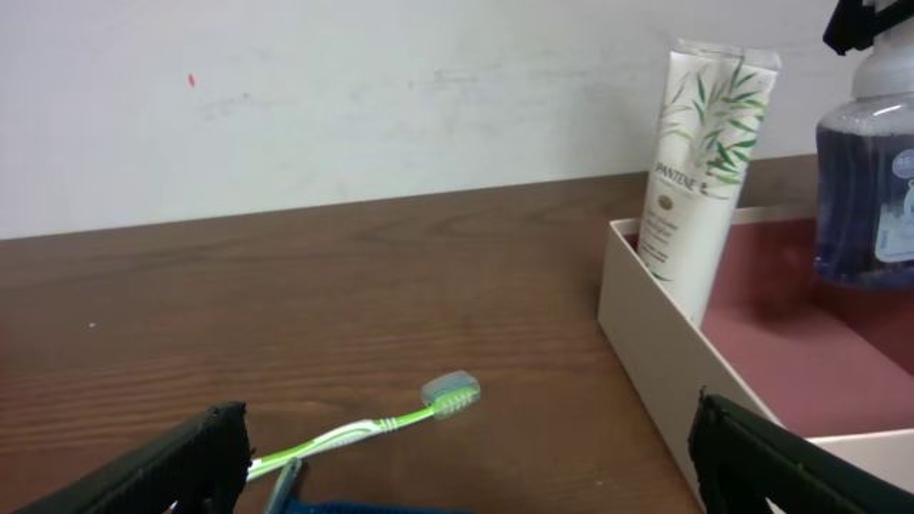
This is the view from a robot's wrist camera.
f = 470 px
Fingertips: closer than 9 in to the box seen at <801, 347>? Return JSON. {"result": false}
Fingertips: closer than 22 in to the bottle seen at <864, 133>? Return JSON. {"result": true}
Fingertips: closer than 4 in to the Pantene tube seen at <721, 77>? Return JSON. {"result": false}
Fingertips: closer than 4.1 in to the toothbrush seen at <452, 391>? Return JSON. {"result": false}
